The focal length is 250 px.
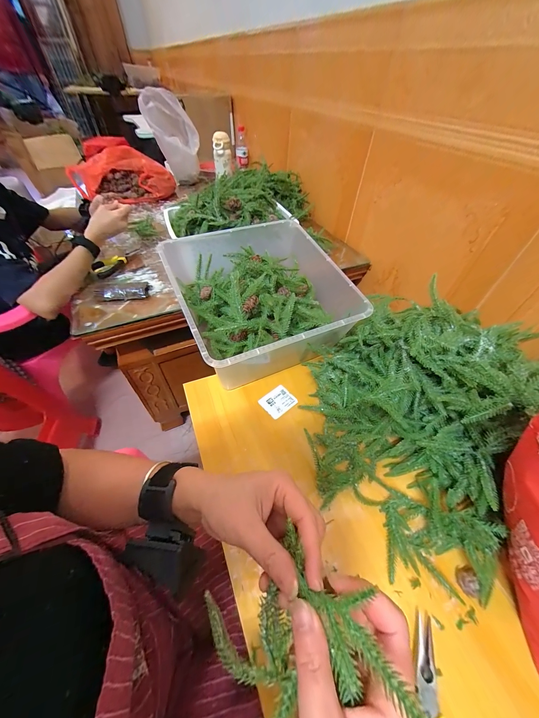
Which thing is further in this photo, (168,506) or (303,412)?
(303,412)

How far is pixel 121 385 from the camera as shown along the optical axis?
3.819 feet

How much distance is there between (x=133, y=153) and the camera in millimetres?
1085

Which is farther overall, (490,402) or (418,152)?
(418,152)

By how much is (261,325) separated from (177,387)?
502mm

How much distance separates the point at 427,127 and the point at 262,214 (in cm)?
37.1

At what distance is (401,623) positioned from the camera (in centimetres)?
14.2

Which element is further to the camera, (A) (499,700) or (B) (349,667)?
(A) (499,700)

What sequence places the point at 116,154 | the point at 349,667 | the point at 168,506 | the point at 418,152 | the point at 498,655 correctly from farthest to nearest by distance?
1. the point at 116,154
2. the point at 418,152
3. the point at 498,655
4. the point at 168,506
5. the point at 349,667

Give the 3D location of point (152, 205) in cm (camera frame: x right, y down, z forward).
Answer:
(-48.9, -64.1, 105.2)

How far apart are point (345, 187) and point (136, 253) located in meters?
1.23

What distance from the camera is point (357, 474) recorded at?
0.36 meters

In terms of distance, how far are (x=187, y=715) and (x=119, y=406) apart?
1102 millimetres

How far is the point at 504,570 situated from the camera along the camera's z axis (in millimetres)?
302

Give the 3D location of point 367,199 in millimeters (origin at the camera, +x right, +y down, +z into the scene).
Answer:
(277, -450, 713)

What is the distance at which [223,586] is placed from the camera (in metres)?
0.35

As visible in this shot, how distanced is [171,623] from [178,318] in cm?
52.5

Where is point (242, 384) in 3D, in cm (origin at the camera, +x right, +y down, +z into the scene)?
(-5.1, 4.9, 48.4)

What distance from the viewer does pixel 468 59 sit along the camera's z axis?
469mm

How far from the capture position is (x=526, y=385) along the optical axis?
0.30 meters

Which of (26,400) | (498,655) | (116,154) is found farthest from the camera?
(116,154)

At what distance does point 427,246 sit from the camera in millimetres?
601

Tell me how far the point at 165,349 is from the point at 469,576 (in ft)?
2.31
